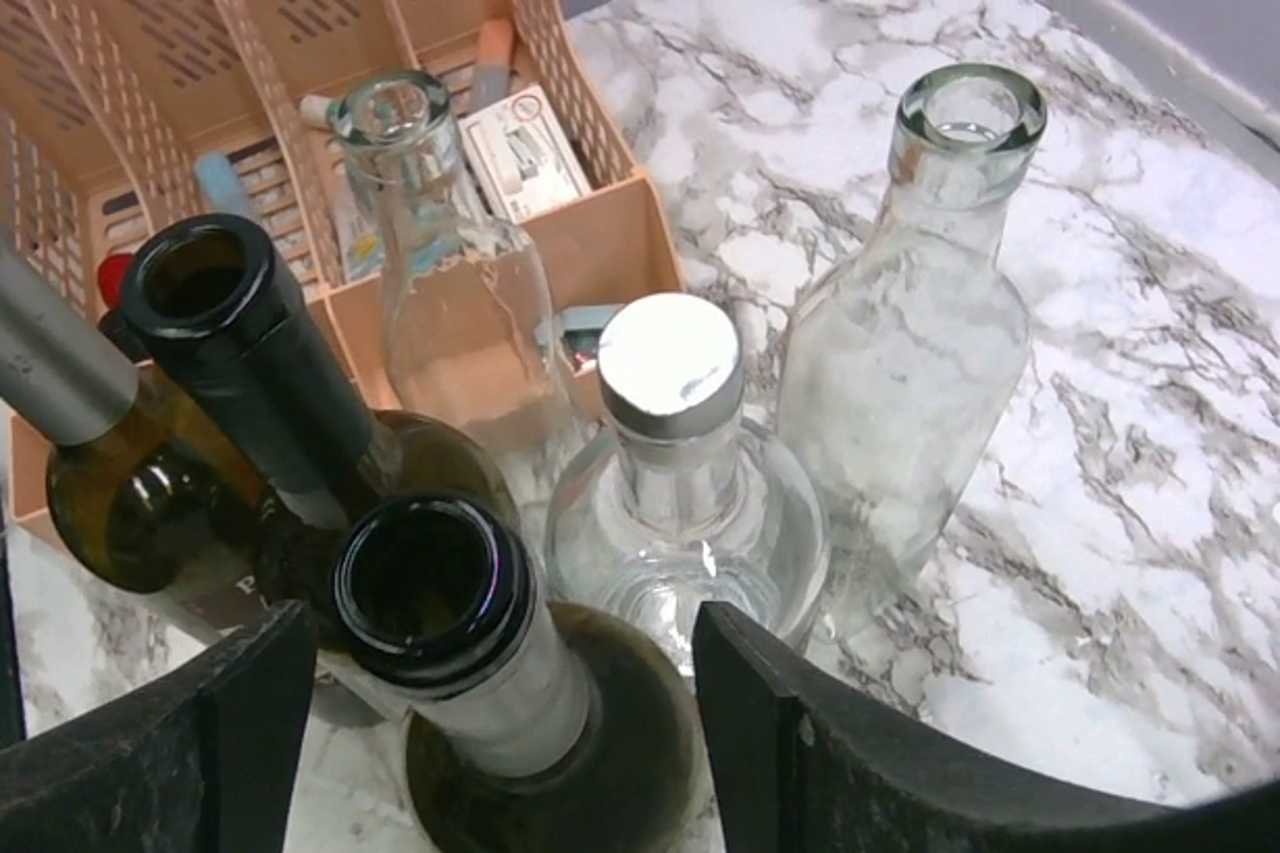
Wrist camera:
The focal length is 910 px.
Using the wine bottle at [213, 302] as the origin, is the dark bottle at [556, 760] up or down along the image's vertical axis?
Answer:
down
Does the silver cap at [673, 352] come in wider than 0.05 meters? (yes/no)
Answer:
no
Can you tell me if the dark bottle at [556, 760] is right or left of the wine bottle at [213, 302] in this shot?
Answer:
right
